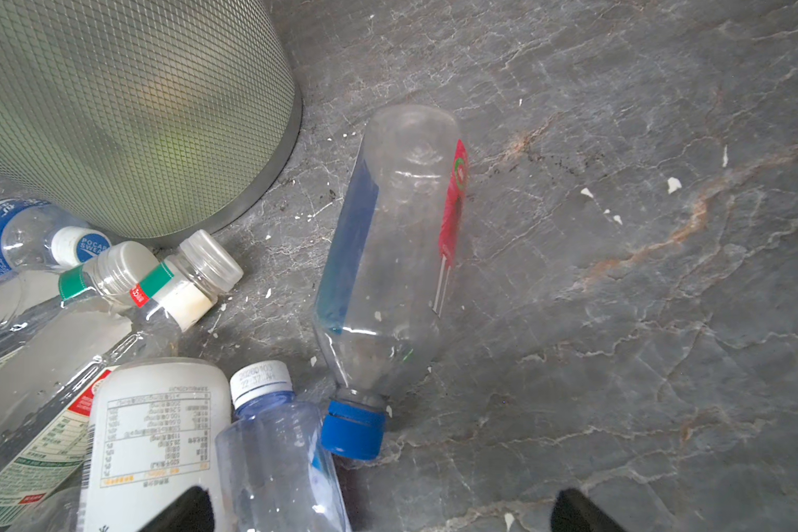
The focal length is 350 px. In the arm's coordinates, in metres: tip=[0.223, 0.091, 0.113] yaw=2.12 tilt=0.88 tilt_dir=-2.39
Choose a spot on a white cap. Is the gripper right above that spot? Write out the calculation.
White cap: pixel (261, 383)
Spot straight below the gripper: (426, 478)
Offset right in the image ≈ -0.081 m
Offset up in the image ≈ 0.045 m
Image right, in the arm's axes = (cos(yaw), sin(yaw)) = (cos(2.12), sin(2.12)) = (-0.522, 0.853)
Image up, in the arm's axes = (-sin(yaw), cos(yaw)) = (-0.853, -0.522)
Move = offset right · image right + offset up · image up = -0.081 · (-0.522, 0.853) + 0.045 · (-0.853, -0.522) = (0.004, -0.093) m
Goal = tip + move = (0.223, 0.091) + (0.004, -0.093) = (0.227, -0.002) m
Length of the move = √(0.004² + (-0.093)²) = 0.093 m
Lined up (within 0.02 m)? 0.093 ≥ 0.02, so no
